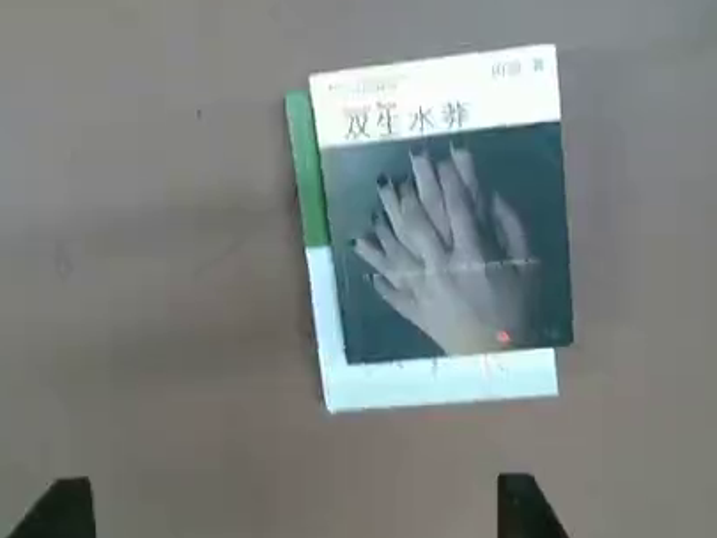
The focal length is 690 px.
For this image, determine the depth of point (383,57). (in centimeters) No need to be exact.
Approximately 51 centimeters
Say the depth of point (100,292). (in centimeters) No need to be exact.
Approximately 55 centimeters
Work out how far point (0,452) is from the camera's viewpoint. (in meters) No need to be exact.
Approximately 0.59 meters
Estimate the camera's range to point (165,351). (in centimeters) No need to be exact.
Approximately 56 centimeters
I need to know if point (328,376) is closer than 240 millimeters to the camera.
No
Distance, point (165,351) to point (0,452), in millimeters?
Approximately 176 millimeters
